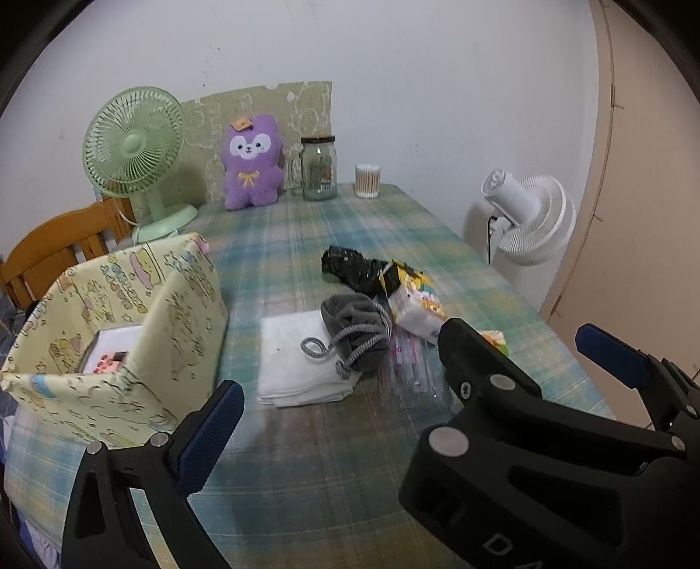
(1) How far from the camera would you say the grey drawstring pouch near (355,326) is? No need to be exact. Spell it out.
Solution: seventeen centimetres
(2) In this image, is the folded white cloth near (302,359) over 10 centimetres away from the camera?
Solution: yes
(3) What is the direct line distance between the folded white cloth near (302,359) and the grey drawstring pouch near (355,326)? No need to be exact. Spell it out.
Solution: five centimetres
